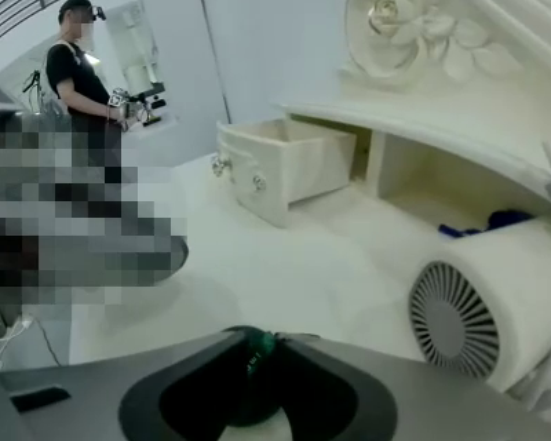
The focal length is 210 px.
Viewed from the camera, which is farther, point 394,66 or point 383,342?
point 394,66

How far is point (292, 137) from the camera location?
0.29m

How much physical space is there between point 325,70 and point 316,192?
286 mm

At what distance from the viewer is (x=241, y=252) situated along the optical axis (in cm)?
17.1

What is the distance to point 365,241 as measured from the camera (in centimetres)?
16.2

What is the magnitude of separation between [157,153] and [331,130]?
989 mm

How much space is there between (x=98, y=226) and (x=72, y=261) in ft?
0.07

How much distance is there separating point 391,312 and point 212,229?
0.17 m

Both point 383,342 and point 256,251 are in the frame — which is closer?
point 383,342

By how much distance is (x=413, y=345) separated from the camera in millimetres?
95

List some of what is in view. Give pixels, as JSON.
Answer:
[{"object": "person", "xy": [83, 76]}]

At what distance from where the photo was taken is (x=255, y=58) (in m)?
0.54

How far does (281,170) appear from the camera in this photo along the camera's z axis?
15.6cm

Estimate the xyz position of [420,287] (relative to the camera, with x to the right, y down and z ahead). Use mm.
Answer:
(72, 32, 89)

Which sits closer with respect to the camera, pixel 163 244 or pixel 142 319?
pixel 163 244

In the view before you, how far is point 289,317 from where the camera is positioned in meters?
0.12

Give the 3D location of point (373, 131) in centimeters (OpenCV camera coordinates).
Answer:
(8.7, -7.9, 16.9)

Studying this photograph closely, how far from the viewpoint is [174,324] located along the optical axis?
0.401ft
